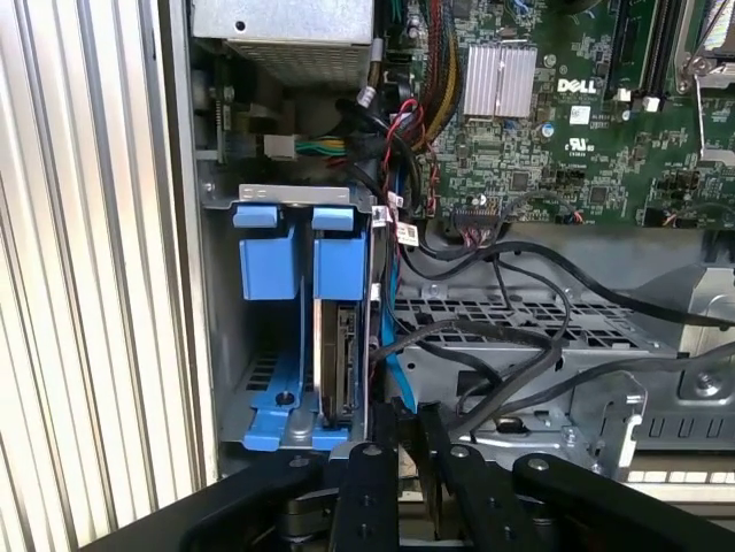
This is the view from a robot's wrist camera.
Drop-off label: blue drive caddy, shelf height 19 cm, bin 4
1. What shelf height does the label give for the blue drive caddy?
The label gives a shelf height of 19 cm.
2. Find the distance between the point at (238, 82) and the camera.
192 mm
3. Depth check: which is nearer the camera, the point at (35, 515) or the disk at (335, 355)?
the disk at (335, 355)
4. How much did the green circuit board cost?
Can't tell from the photo.
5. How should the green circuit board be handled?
Hold it by its edges with the power off, and ground yourself first to avoid static damage.
6. How far off is the point at (487, 101) from whoever took this picture?
295 mm
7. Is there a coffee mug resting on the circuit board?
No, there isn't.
8. Tell me how far into the scene the point at (153, 276) sits, measured from the camera.
339 mm
